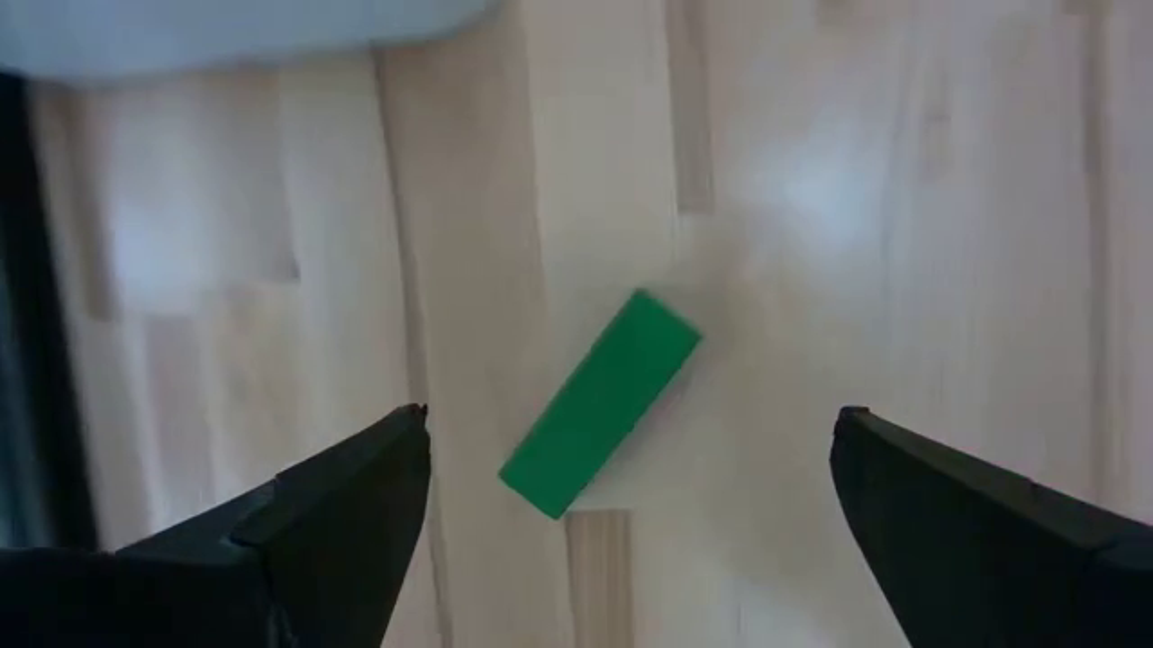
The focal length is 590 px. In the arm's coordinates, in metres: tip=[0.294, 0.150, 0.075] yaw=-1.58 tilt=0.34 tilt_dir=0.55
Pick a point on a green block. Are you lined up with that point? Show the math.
Green block: pixel (645, 342)
Going straight down, the gripper lands at: (657, 378)
Gap right in the picture ~ -0.004 m
Gap up in the picture ~ 0.011 m
Picture right, in the arm's axes = (cos(yaw), sin(yaw)) = (cos(-1.58), sin(-1.58)) = (-0.009, -1.000)
Picture up, in the arm's axes = (-sin(yaw), cos(yaw)) = (1.000, -0.009)
Move = gap right * picture right + gap up * picture up = -0.004 * (-0.009, -1.000) + 0.011 * (1.000, -0.009) = (0.011, 0.004) m
New position = tip + move = (0.294, 0.150) + (0.011, 0.004) = (0.305, 0.154) m
Distance to move = sqrt(0.011**2 + 0.004**2) = 0.012 m
Lined up (within 0.02 m)? 0.012 < 0.02, so yes
